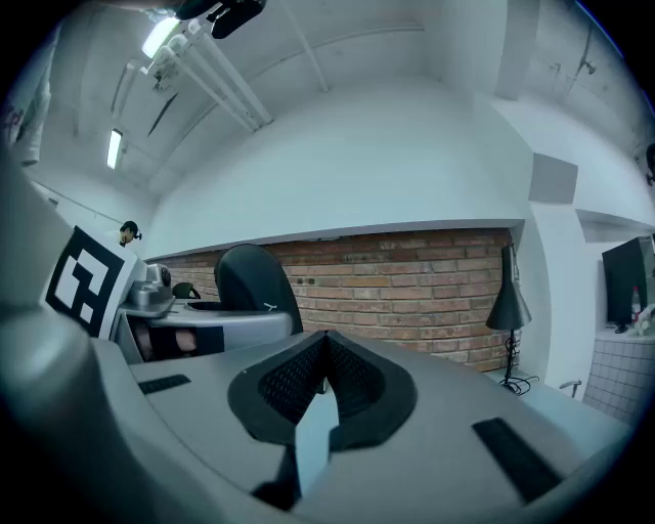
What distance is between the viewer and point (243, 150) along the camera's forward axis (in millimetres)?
1342

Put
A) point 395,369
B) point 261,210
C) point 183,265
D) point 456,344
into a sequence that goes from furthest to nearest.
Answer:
point 183,265 > point 261,210 > point 456,344 > point 395,369

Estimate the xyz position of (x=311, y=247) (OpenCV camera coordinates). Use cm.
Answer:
(-9.2, -6.4, 87.6)

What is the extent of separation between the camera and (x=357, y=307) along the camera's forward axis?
2.300 ft

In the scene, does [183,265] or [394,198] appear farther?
[183,265]

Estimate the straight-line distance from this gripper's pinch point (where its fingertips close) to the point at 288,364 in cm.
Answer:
4.1

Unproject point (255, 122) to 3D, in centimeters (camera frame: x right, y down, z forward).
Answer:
(-86.8, -163.4, 140.2)

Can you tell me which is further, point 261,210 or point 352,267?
point 261,210

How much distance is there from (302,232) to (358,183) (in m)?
0.382

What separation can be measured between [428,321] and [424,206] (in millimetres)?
502

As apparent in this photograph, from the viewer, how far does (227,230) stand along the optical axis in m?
1.016

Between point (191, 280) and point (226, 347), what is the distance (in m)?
1.686

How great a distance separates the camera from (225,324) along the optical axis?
8.6 centimetres

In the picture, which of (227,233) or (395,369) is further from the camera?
(227,233)

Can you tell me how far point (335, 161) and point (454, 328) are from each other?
3.490ft

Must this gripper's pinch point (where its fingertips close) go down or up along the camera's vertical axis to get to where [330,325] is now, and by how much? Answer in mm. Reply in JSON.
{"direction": "down", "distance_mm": 278}

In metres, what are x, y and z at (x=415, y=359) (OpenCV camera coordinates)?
(0.044, 0.051, 0.064)

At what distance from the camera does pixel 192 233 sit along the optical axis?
124.5 centimetres

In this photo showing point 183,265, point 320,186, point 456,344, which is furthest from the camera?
point 183,265

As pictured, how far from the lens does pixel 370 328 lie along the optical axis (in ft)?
2.150

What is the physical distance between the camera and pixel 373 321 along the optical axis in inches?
25.98

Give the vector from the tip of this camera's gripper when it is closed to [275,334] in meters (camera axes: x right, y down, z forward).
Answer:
(-0.034, 0.006, 0.004)

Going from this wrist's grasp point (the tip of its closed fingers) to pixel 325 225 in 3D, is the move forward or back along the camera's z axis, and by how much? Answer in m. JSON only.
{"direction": "forward", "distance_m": 0.624}

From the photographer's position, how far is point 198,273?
119.0 cm

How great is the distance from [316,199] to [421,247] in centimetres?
58.2

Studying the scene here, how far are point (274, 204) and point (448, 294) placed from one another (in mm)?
1049

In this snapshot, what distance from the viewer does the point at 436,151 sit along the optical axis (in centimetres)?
62.8
